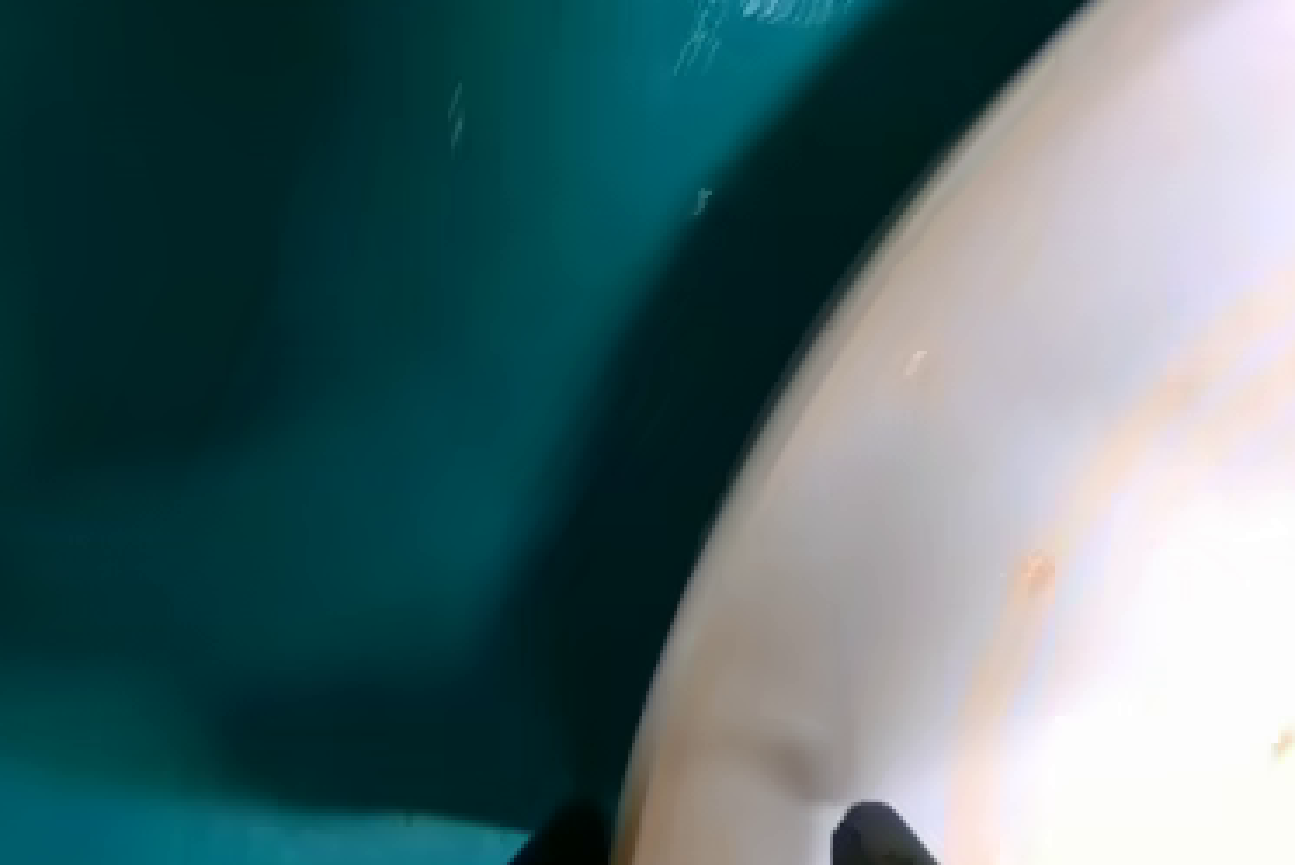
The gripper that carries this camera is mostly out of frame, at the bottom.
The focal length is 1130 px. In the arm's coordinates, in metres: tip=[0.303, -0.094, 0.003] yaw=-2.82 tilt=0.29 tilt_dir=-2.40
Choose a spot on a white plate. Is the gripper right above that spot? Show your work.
White plate: at (1289, 470)
Going straight down, the gripper lands at: (705, 823)
Error right in the picture ~ 0.059 m
Error up in the picture ~ 0.027 m
Picture right, in the arm's axes = (cos(yaw), sin(yaw)) = (cos(-2.82), sin(-2.82)) = (-0.949, -0.316)
Picture up, in the arm's axes = (-sin(yaw), cos(yaw)) = (0.316, -0.949)
Move = error right * picture right + error up * picture up = 0.059 * (-0.949, -0.316) + 0.027 * (0.316, -0.949) = (-0.047, -0.044) m
New position = tip + move = (0.303, -0.094) + (-0.047, -0.044) = (0.256, -0.138) m
Length of the move = sqrt((-0.047)**2 + (-0.044)**2) = 0.064 m
Lined up (within 0.02 m)? 0.064 >= 0.02, so no
